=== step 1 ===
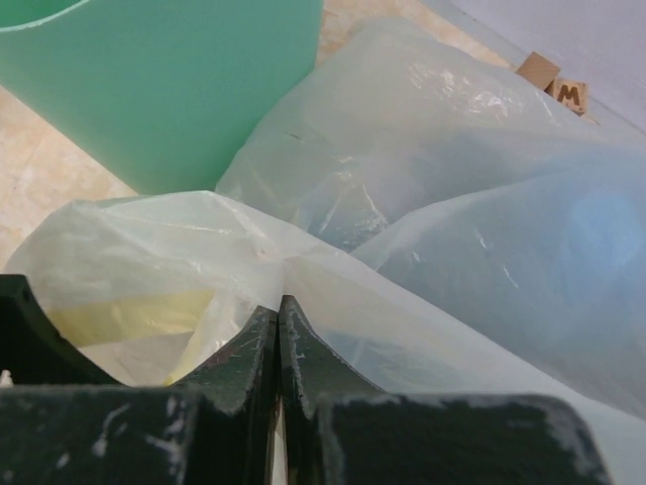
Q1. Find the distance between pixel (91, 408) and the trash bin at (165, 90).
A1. 20.1 centimetres

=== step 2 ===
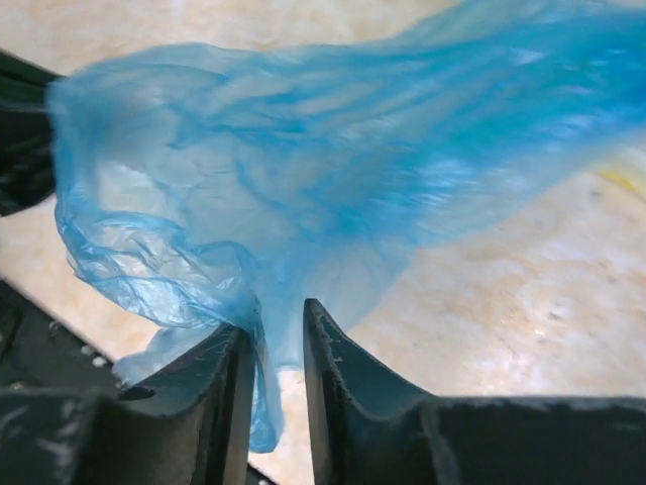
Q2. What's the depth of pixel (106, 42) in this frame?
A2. 38.8 centimetres

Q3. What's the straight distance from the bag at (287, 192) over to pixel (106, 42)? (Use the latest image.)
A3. 23.8 centimetres

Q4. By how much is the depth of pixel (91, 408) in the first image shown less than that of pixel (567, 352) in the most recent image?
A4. 26.8 centimetres

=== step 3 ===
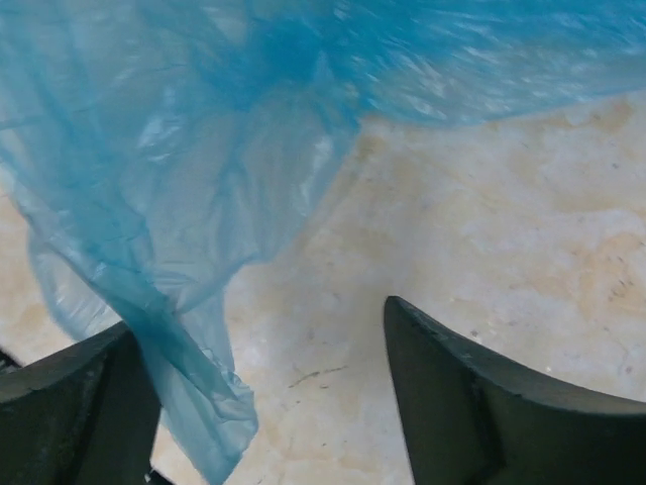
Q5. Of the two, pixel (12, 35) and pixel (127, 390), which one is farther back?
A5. pixel (12, 35)

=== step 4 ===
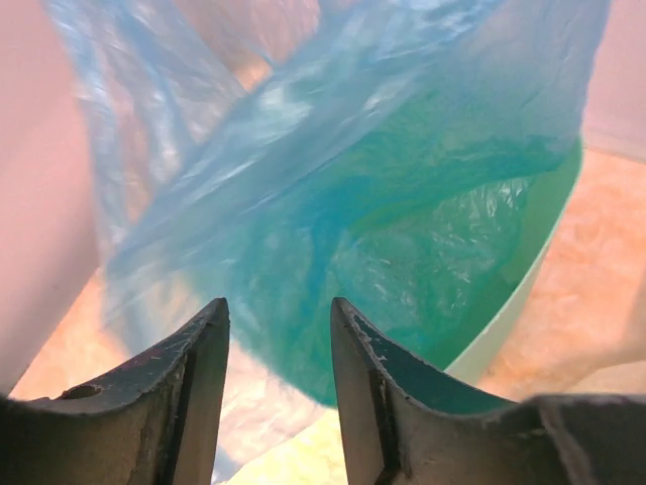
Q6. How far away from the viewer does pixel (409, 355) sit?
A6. 9.5 centimetres

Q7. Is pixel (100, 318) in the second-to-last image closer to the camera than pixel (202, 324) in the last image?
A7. no

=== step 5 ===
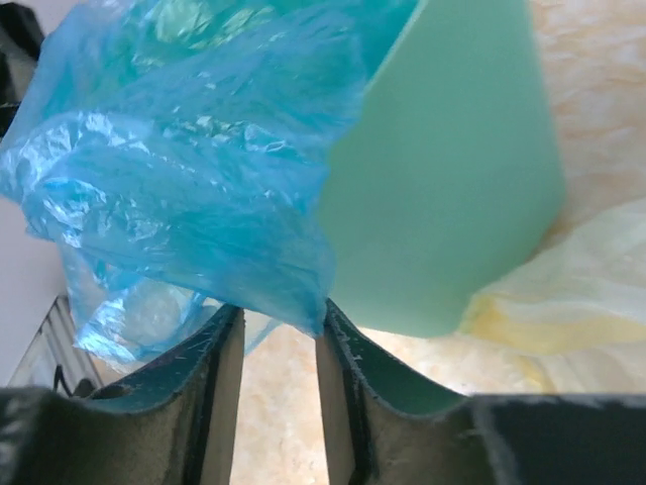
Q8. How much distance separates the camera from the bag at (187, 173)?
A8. 11.9 centimetres

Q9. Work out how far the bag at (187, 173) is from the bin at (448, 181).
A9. 12.4 centimetres

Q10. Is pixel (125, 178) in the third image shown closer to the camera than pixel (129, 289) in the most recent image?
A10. no

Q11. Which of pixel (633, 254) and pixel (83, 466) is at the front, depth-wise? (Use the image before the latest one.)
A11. pixel (83, 466)

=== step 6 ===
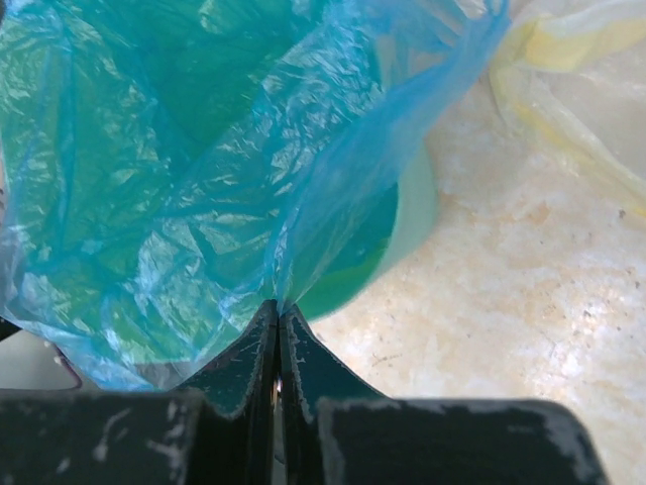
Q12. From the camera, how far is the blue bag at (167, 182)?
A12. 26.2 centimetres

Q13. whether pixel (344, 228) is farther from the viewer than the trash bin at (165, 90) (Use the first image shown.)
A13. yes

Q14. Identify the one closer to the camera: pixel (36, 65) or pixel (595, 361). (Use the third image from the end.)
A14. pixel (595, 361)

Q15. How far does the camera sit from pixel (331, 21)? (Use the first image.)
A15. 44.4 centimetres

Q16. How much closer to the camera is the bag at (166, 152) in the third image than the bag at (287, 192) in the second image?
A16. 8.6 centimetres

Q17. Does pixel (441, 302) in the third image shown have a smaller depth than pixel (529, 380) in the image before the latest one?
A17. yes

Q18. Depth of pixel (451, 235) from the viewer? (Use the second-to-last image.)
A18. 23.2 centimetres

